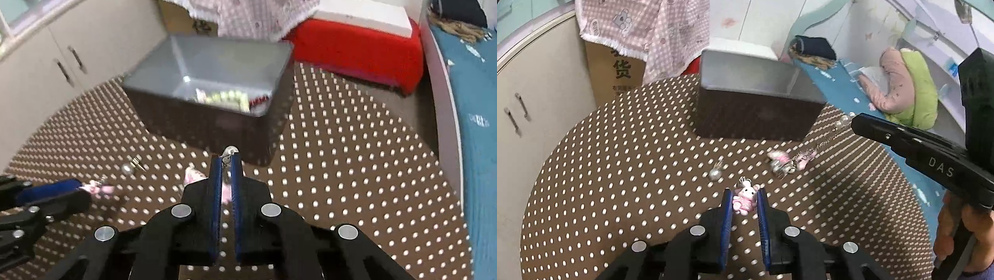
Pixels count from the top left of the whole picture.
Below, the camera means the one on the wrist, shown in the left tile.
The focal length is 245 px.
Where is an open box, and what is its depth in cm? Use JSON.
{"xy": [205, 75], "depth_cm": 29.8}
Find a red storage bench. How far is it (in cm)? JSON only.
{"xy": [359, 51], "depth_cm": 106.8}
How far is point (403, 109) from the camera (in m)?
1.041
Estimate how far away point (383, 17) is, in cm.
96.7
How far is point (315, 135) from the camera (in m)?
0.221
